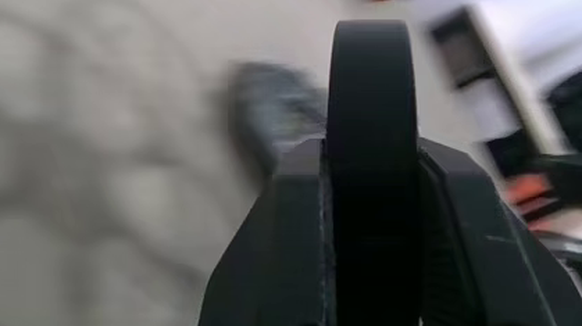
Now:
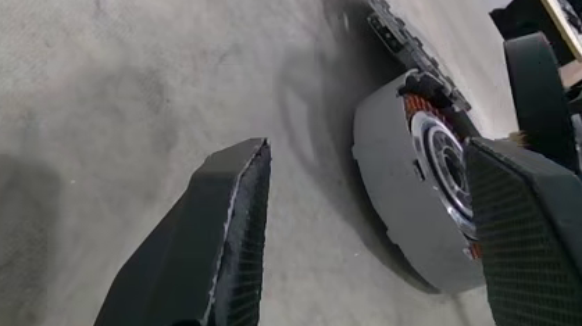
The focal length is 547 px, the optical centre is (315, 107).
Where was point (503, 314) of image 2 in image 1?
on the gripper
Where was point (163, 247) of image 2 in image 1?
on the gripper
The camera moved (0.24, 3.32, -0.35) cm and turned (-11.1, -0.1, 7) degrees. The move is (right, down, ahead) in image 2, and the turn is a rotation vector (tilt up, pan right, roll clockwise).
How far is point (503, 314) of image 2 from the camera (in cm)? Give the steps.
In image 1: it moves with the camera, so can't triangulate
Depth by eye ~ 8.9 cm
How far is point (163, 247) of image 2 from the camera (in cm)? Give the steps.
In image 1: it moves with the camera, so can't triangulate
Depth by eye ~ 7.9 cm
